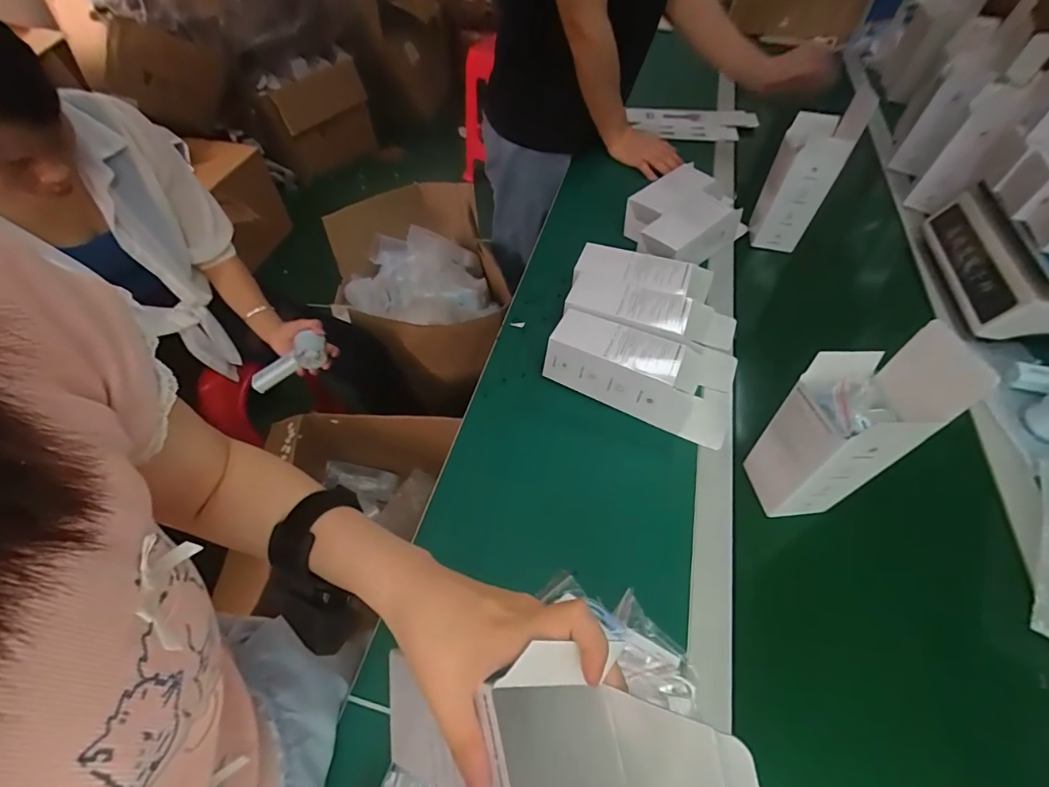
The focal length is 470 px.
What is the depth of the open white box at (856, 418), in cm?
47.0
